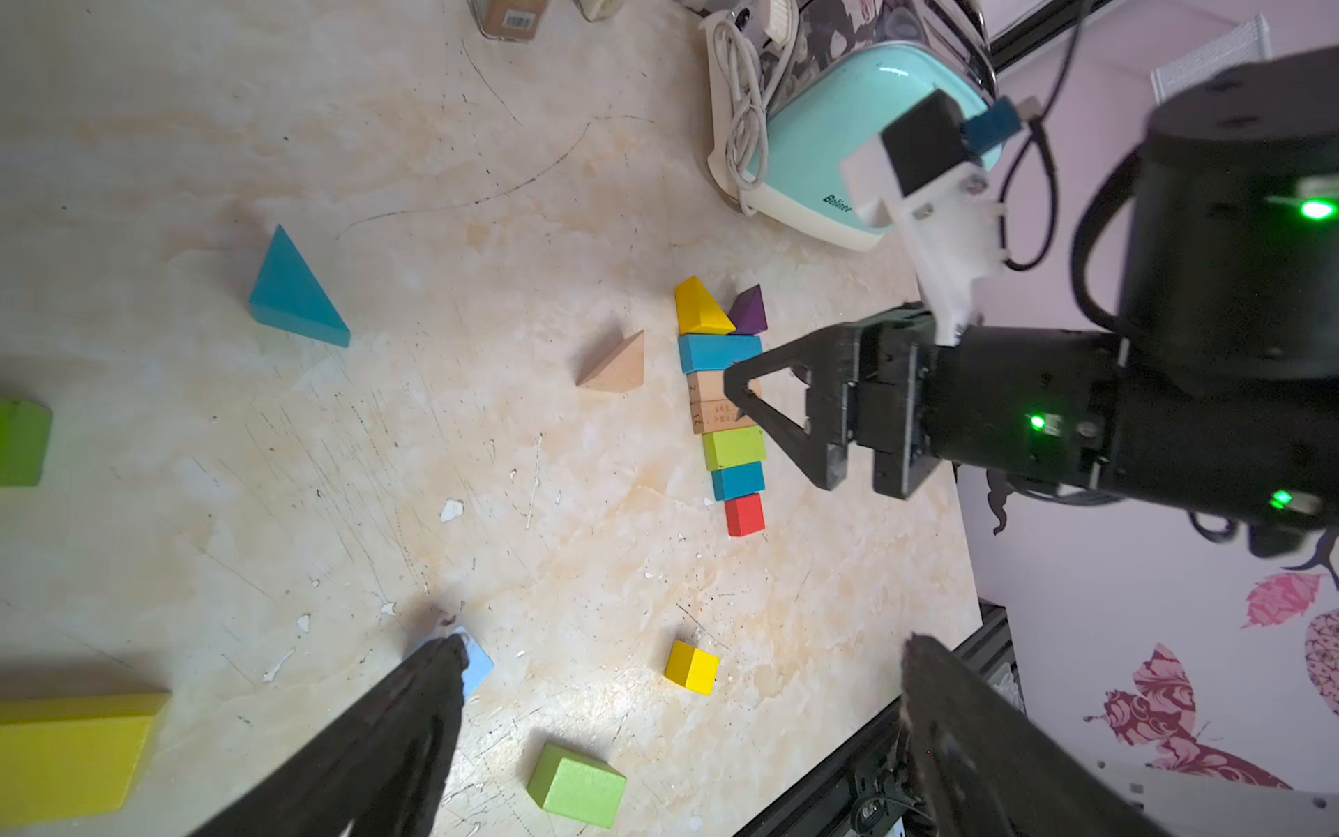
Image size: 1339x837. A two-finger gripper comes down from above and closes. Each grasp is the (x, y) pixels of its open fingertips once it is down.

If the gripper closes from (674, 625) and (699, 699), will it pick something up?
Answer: Yes

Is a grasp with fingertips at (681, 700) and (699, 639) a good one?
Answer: Yes

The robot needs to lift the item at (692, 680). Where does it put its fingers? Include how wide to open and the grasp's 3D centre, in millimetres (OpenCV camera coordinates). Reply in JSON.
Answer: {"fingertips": [[643, 694], [723, 644]], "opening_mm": 77, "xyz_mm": [9, 186, 347]}

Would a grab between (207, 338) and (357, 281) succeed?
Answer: Yes

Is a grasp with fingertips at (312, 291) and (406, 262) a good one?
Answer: No

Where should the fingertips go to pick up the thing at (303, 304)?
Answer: [[229, 326], [339, 287]]

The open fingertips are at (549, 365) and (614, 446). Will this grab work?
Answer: No

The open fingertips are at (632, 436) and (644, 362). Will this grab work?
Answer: No

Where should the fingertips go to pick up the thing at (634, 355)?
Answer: [[593, 348], [634, 403]]

